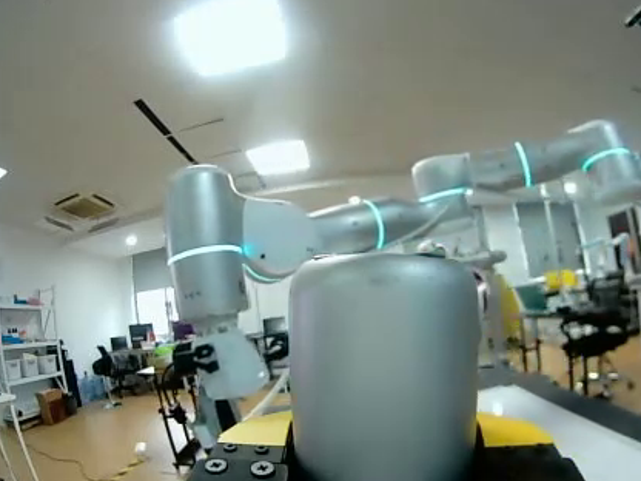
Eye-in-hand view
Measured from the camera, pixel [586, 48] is 63 inches away.
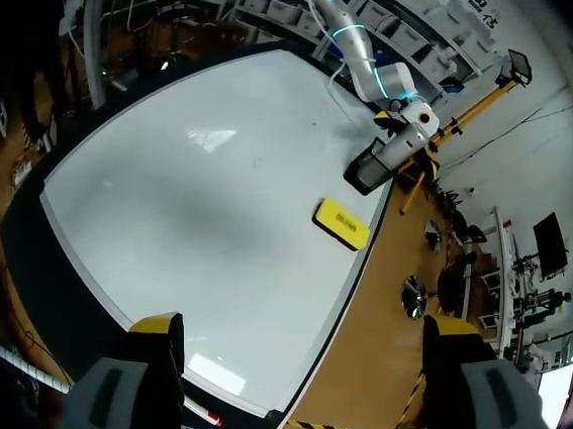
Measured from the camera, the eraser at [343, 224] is 15 inches away.
